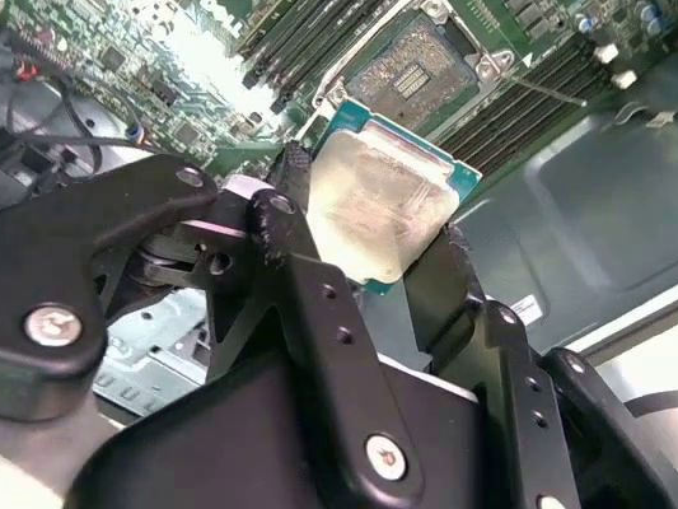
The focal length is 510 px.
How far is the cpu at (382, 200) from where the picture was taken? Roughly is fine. ~6in
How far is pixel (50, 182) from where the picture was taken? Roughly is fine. ~11in
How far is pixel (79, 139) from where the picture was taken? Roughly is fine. ~12in
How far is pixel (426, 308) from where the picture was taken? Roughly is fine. ~5in
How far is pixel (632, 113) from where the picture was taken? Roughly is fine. ~11in
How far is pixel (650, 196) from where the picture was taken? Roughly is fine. ~9in
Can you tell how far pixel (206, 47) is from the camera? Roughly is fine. ~11in
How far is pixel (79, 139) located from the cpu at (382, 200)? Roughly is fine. ~9in
